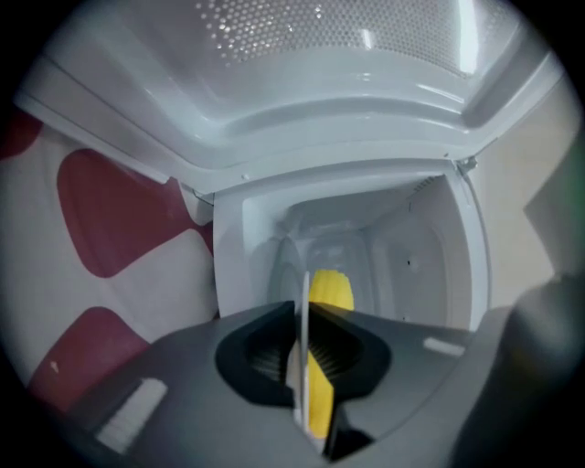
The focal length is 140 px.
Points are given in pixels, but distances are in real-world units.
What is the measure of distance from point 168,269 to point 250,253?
0.179 ft

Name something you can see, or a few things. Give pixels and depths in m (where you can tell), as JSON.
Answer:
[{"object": "corn", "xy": [330, 291], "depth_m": 0.126}, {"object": "open microwave", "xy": [430, 265]}]

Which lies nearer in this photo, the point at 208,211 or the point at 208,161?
the point at 208,161

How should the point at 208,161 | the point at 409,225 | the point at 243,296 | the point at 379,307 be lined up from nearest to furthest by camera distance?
the point at 208,161 < the point at 243,296 < the point at 409,225 < the point at 379,307

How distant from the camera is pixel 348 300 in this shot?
0.125m

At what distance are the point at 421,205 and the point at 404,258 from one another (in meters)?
0.105

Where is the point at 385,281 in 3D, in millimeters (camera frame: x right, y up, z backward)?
(192, -100, -254)

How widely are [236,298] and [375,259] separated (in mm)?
301

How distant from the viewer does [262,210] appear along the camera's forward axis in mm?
112

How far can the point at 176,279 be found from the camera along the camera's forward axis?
67 mm

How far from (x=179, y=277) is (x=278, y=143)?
3.84 inches

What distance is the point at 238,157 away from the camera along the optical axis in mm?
66

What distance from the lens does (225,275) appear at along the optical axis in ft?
0.290

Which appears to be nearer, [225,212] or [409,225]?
[225,212]

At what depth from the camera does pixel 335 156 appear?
0.246ft

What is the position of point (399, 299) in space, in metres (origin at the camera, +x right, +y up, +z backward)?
(0.193, -0.120, -0.203)

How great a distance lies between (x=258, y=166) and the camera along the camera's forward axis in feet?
0.248

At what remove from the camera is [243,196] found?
9.6 centimetres
